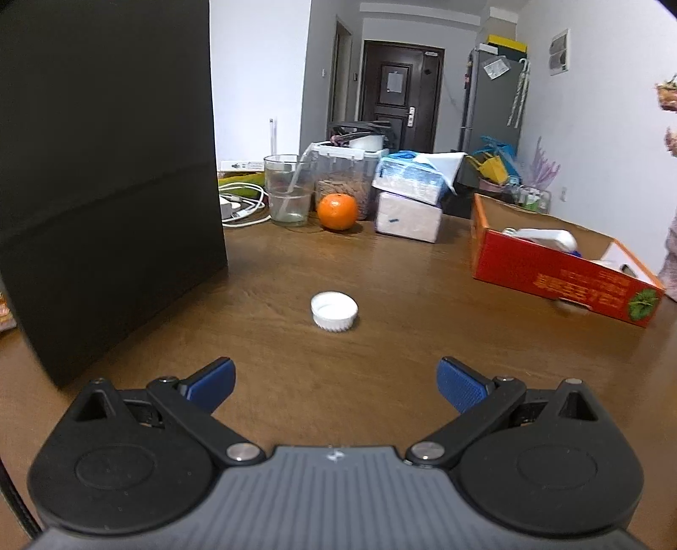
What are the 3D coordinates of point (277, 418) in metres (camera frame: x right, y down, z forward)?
(-0.040, 0.092, 0.198)

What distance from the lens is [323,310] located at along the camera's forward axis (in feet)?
0.93

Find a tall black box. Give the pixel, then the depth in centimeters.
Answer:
[105,181], 19.0 centimeters

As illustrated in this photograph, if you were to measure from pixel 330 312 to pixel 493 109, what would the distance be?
9.919 ft

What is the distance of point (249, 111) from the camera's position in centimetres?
246.5

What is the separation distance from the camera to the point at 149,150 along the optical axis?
0.730 ft

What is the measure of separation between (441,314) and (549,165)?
2167 mm

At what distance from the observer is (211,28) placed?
2091mm

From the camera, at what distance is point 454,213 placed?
149.3 cm

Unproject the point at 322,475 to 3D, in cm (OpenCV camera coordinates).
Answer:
(-0.3, 3.7, 5.3)

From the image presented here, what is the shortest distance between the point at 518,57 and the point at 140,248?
335.7cm

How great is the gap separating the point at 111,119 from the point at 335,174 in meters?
0.38

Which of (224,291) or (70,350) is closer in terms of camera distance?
(70,350)

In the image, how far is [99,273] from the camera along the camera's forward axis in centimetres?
20.4

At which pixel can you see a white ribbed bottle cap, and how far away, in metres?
(334,312), 0.283 metres

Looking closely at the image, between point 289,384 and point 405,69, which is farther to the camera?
point 405,69

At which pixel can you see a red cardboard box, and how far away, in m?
[562, 270], 0.333 m

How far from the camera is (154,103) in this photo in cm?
20.9

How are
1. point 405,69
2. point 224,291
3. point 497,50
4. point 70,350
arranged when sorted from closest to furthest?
point 70,350
point 224,291
point 497,50
point 405,69

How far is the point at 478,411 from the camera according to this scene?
0.07m

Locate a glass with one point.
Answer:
(289, 190)
